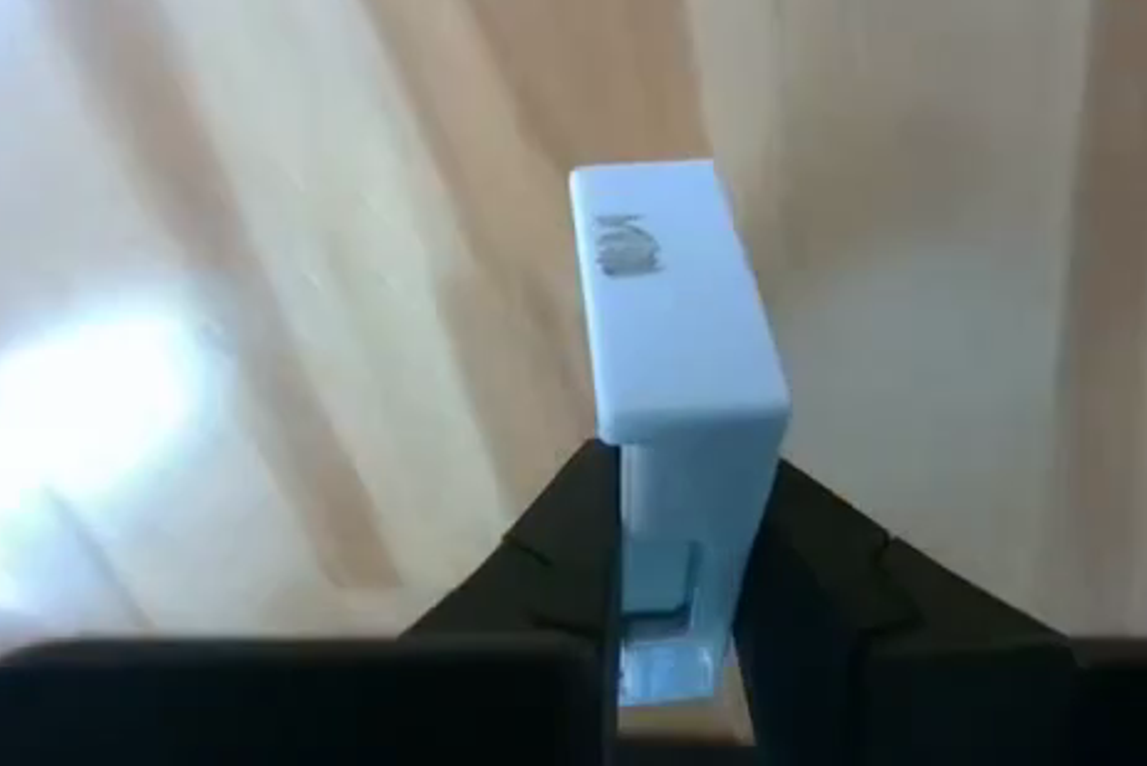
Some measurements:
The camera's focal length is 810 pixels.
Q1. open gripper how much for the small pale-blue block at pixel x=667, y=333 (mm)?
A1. 15 mm

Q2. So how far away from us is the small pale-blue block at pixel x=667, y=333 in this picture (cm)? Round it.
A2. 7 cm

